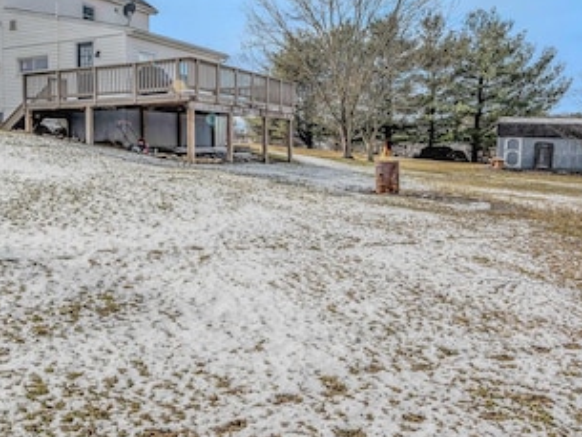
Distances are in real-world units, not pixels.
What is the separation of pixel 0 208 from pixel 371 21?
23474 millimetres

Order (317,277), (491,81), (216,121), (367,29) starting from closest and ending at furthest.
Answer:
(317,277) → (216,121) → (367,29) → (491,81)

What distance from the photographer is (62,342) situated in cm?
380

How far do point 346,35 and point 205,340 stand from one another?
25.1m

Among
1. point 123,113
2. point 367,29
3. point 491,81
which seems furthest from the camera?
point 491,81

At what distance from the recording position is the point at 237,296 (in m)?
5.03

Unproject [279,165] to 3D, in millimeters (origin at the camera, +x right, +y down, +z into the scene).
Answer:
(-477, -1959, 18678)

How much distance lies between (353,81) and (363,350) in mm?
23979

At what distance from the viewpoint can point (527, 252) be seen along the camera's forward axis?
26.8 feet

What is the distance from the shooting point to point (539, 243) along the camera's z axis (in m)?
9.00

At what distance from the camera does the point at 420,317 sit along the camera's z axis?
5.10 meters

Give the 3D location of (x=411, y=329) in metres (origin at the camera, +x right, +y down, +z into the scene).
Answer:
(1.00, 0.92, 4.81)

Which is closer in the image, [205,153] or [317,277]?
[317,277]

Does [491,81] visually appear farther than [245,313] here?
Yes

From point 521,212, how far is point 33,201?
10117 millimetres

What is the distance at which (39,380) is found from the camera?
3286mm

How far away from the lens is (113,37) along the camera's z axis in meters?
16.3

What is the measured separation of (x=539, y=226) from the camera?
10.7 metres

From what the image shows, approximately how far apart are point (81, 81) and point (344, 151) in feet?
51.2

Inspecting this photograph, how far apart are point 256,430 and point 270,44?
28.7 m

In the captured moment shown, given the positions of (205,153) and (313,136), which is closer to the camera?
(205,153)

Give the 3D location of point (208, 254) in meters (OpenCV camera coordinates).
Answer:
(-0.97, 0.39, 6.15)

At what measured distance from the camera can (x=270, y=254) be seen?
6415mm
